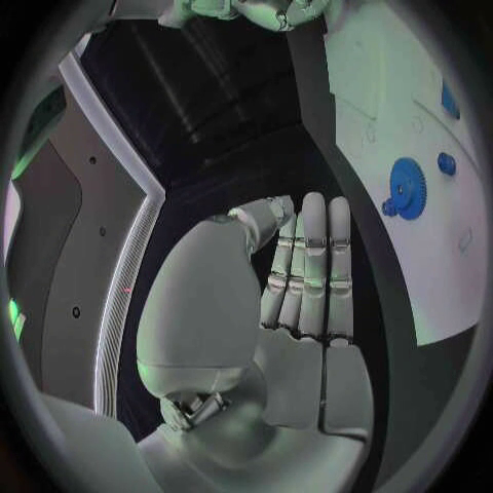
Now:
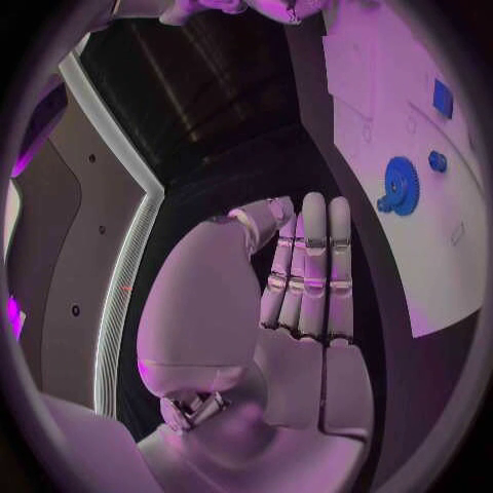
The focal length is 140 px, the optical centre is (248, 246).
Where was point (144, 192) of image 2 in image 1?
[144, 194]
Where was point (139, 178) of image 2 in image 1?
[139, 179]
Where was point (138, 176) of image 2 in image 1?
[138, 177]
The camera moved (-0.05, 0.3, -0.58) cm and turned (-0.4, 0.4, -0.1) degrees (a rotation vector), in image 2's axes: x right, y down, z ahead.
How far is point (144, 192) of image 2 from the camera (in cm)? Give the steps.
Match in image 1: (144, 194)
Lens distortion: too large to triangulate
Depth by eye ≈ 159.6 cm
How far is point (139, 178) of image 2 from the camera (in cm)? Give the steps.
Match in image 1: (139, 179)
Lens distortion: too large to triangulate
Depth by eye ≈ 149.4 cm
